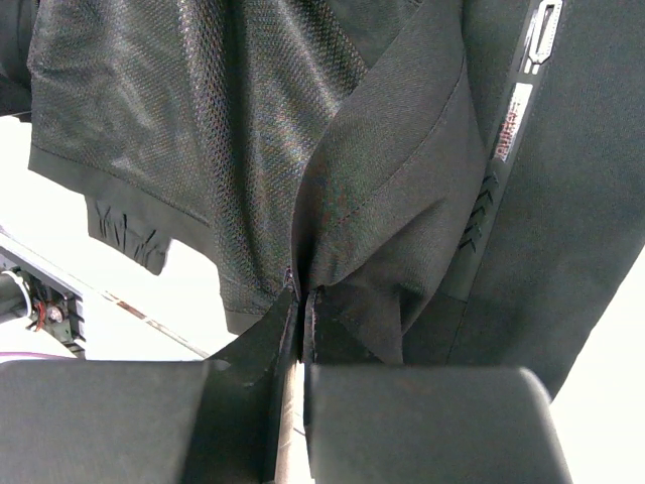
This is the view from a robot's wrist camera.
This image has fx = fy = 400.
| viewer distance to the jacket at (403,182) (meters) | 0.142 |
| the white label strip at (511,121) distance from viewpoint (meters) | 0.181 |
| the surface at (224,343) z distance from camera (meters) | 0.345 |
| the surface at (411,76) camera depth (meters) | 0.142 |
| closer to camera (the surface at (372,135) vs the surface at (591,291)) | surface at (372,135) |
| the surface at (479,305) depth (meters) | 0.211 |
